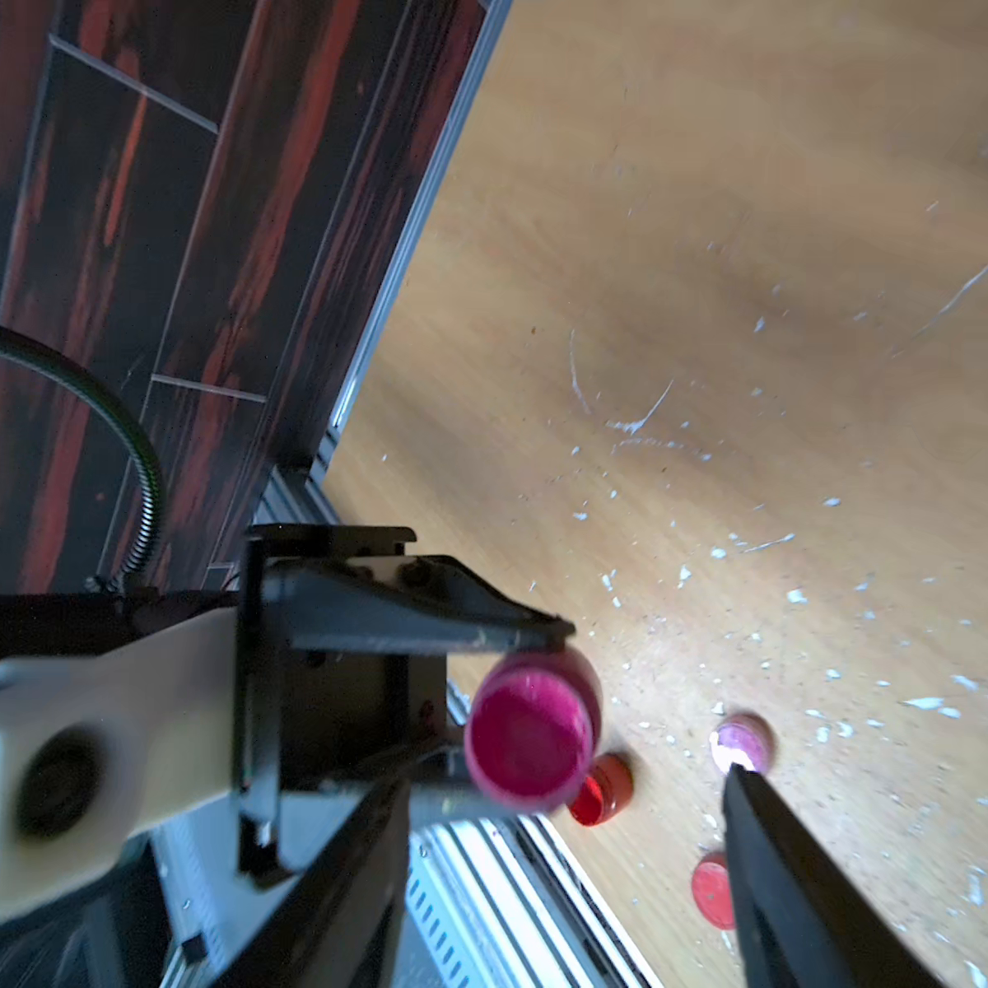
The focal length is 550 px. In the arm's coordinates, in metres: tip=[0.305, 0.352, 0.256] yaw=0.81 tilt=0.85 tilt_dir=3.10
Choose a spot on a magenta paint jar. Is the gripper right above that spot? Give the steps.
Magenta paint jar: pixel (534, 725)
Going straight down, the gripper lands at: (841, 649)
Gap right in the image ≈ -0.024 m
Gap up in the image ≈ 0.003 m
Image right, in the arm's axes = (cos(yaw), sin(yaw)) = (cos(0.81), sin(0.81)) = (0.689, 0.724)
Image up, in the arm's axes = (-sin(yaw), cos(yaw)) = (-0.724, 0.689)
Move = gap right × image right + gap up × image up = -0.024 × (0.689, 0.724) + 0.003 × (-0.724, 0.689) = (-0.019, -0.015) m
Goal = tip + move = (0.305, 0.352) + (-0.019, -0.015) = (0.286, 0.337) m
Length of the move = √((-0.019)² + (-0.015)²) = 0.024 m
Lined up (within 0.02 m)? 0.024 ≥ 0.02, so no
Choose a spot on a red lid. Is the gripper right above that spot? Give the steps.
Red lid: pixel (710, 879)
Going straight down, the gripper lands at: (841, 649)
Gap right in the image ≈ -0.075 m
Gap up in the image ≈ -0.125 m
Image right, in the arm's axes = (cos(yaw), sin(yaw)) = (cos(0.81), sin(0.81)) = (0.689, 0.724)
Image up, in the arm's axes = (-sin(yaw), cos(yaw)) = (-0.724, 0.689)
Move = gap right × image right + gap up × image up = -0.075 × (0.689, 0.724) + (-0.125) × (-0.724, 0.689) = (0.039, -0.140) m
Goal = tip + move = (0.305, 0.352) + (0.039, -0.140) = (0.344, 0.212) m
Length of the move = √(0.039² + (-0.140)²) = 0.145 m
Lined up (within 0.02 m)? 0.145 ≥ 0.02, so no
